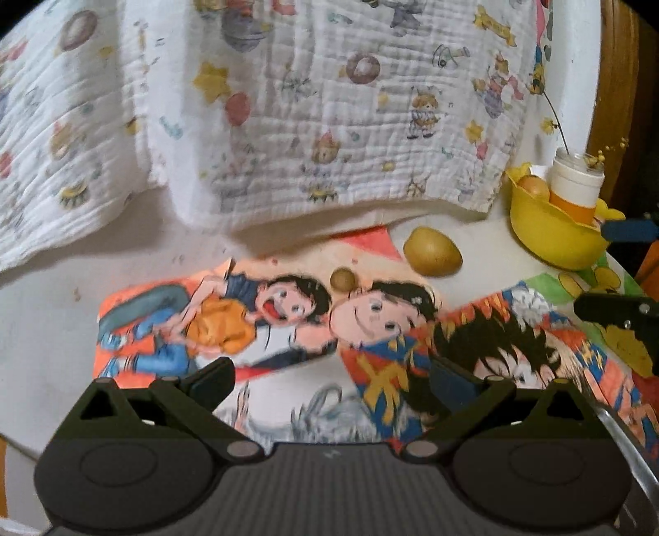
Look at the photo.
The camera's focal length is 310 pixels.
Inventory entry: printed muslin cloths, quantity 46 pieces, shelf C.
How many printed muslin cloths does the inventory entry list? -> The entry lists 46 pieces.
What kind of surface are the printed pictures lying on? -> They are lying on a plain, off-white surface.
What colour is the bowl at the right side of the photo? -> Bright yellow.
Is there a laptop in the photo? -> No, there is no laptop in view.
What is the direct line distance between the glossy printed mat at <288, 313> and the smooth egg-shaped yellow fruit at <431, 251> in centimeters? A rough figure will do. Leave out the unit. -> 17
